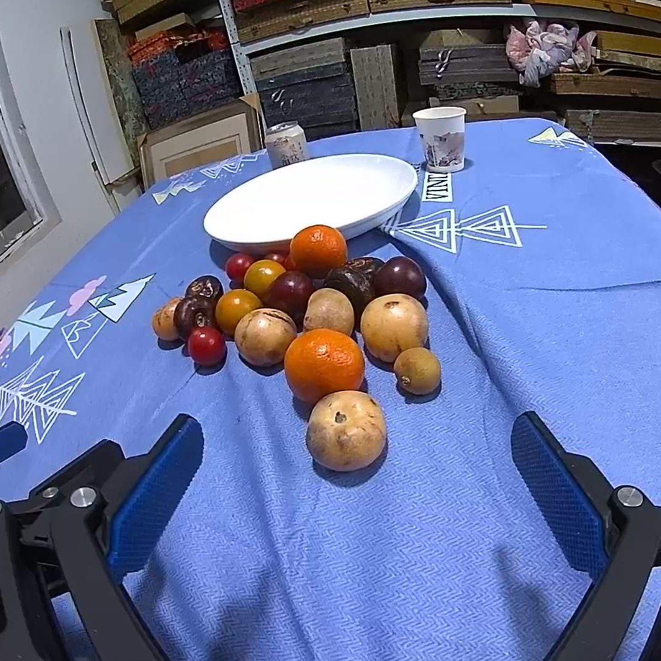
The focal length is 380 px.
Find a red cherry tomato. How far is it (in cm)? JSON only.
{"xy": [205, 343], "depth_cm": 26.7}
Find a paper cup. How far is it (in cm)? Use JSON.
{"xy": [440, 124], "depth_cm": 44.6}
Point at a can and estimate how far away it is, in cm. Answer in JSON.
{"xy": [285, 138], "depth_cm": 54.0}
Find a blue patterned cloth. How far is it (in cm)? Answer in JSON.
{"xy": [422, 567], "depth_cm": 14.2}
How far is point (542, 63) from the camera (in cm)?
101.8
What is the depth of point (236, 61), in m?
1.284
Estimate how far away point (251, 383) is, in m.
0.247
